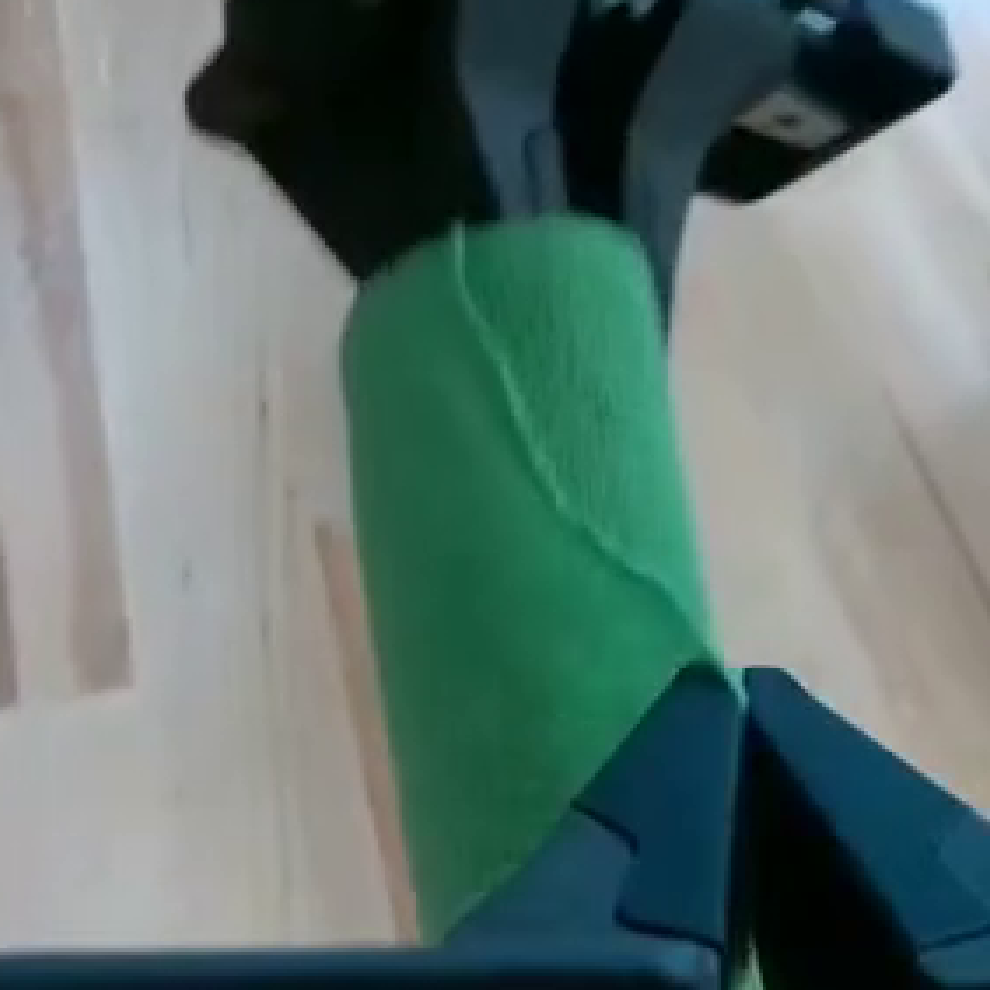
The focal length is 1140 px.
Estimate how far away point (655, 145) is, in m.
0.157
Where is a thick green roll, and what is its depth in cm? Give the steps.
Position in the image: (515, 460)
Edges: (370, 596), (694, 543)
Span in pixels = sqrt((694 - 370)^2 + (596 - 543)^2) = 328 px
Real span ≈ 4.0 cm
Distance = focal length * real span / span in pixels = 1140 * 4.0 / 328 = 13.9 cm
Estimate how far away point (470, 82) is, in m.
0.136
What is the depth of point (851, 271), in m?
0.370
